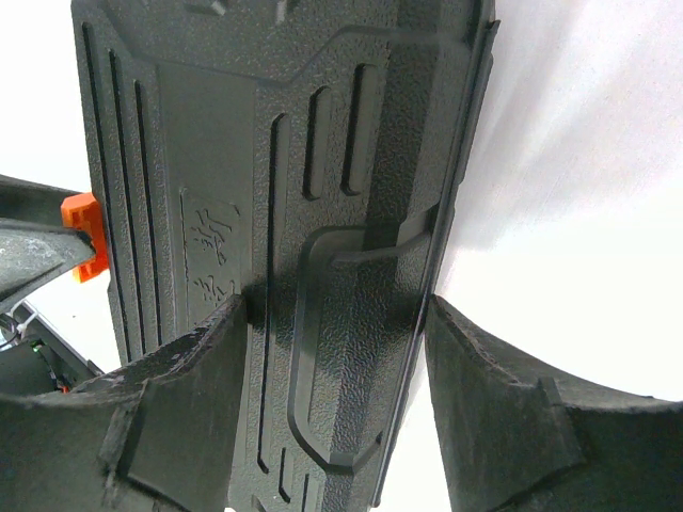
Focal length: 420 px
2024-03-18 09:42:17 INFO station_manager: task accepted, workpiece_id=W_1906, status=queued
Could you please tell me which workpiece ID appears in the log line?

W_1906

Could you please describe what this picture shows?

Dark gripper fingers are around a textured black plastic piece with grooves and raised markings, above a white surface, with another dark jaw and a small orange part at the left.

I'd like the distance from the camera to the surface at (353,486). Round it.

About 15 centimeters.

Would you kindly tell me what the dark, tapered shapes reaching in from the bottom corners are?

They are the fingers of a gripper.

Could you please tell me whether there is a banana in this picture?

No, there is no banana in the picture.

